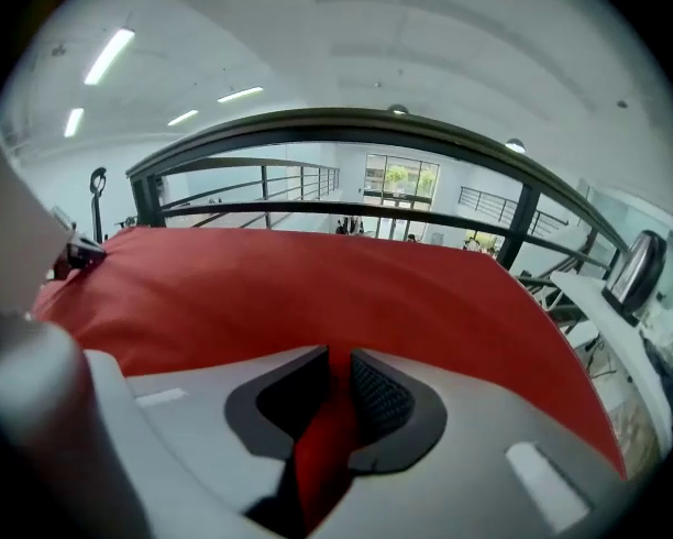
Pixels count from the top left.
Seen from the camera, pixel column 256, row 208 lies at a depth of 0.455 metres.
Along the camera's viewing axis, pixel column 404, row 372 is 0.072 metres out.
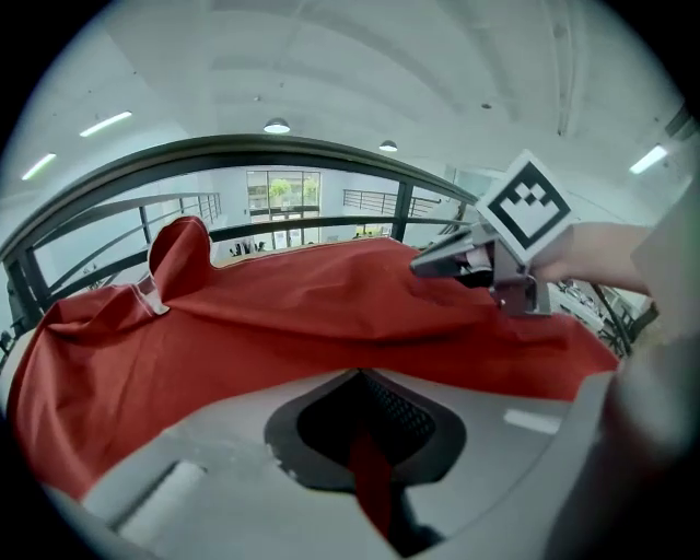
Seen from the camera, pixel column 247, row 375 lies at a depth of 0.110 metres.
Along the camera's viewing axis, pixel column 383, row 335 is 0.138 metres out.
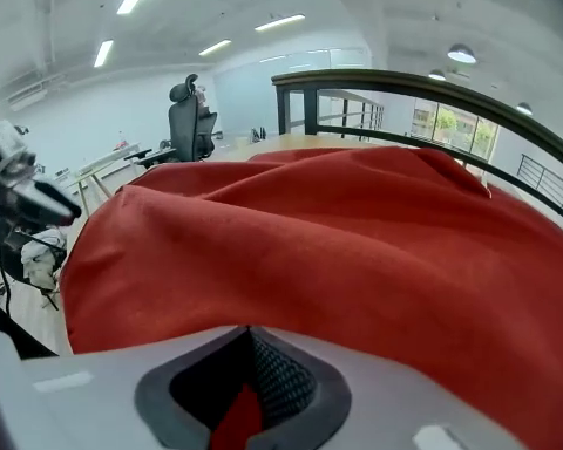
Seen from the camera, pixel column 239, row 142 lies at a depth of 3.790 metres.
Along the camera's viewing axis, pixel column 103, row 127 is 2.805 metres out.
